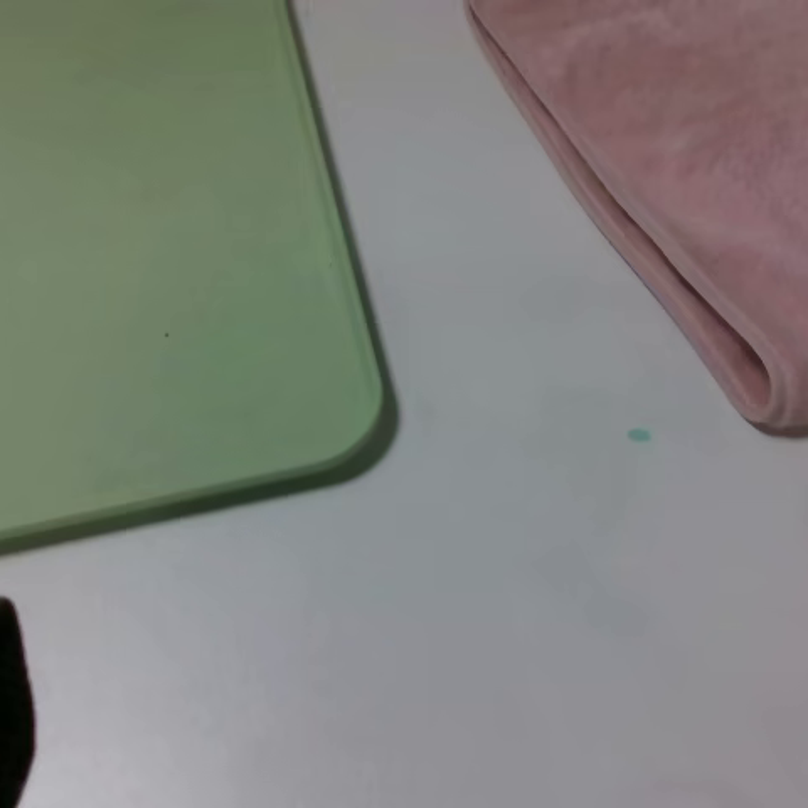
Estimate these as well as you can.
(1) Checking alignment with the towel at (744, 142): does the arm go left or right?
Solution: Right
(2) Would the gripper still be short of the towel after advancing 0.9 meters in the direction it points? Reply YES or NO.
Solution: NO
